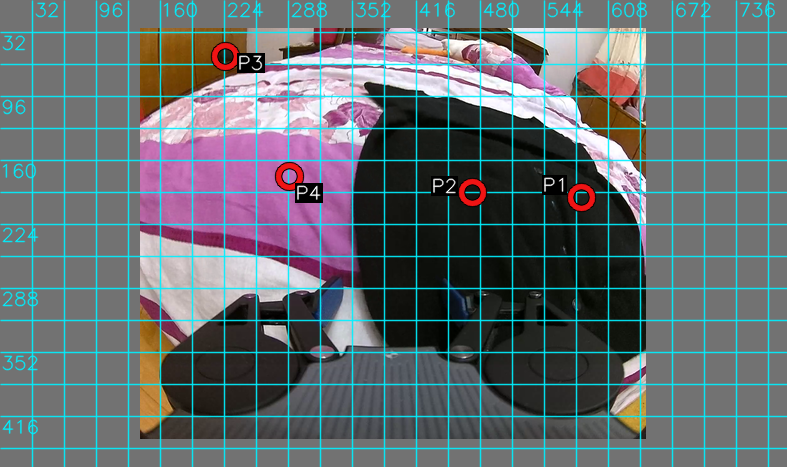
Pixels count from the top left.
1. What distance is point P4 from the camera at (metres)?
About 0.188 m
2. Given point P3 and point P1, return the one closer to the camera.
Point P1
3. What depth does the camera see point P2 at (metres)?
About 0.194 m
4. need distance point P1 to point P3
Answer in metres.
About 2.610 m
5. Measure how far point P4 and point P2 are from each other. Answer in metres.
About 0.159 m
